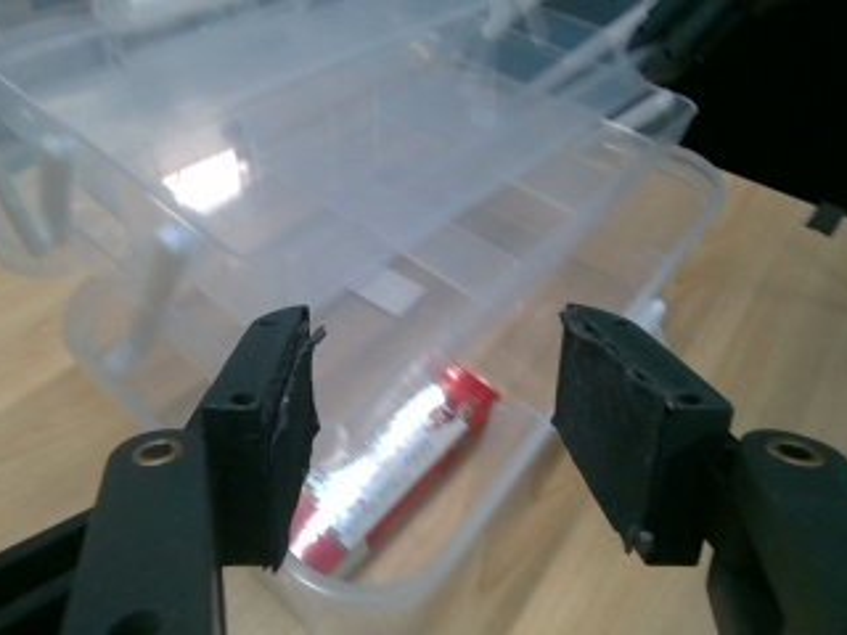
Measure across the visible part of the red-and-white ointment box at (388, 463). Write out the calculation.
Actual size ≈ 12.8 cm
Edges: (296, 555), (476, 376)
Apparent size = sqrt((476 - 296)^2 + (555 - 376)^2) = 254 px
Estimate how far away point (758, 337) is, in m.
0.379
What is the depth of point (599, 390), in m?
0.084
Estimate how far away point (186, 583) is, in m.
0.049
